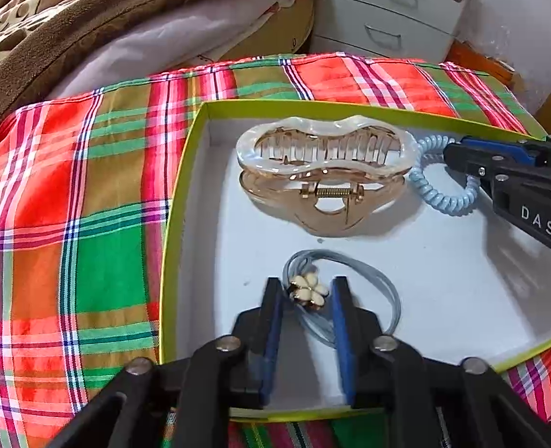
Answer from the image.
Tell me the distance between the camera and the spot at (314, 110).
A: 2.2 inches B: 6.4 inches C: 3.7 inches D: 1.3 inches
B

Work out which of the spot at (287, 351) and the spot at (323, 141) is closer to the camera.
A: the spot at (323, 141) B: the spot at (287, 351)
B

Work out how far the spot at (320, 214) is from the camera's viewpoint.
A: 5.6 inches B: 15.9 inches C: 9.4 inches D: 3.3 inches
A

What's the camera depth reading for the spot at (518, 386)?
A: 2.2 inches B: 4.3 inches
B

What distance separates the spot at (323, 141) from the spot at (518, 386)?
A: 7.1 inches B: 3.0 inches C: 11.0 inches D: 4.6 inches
A

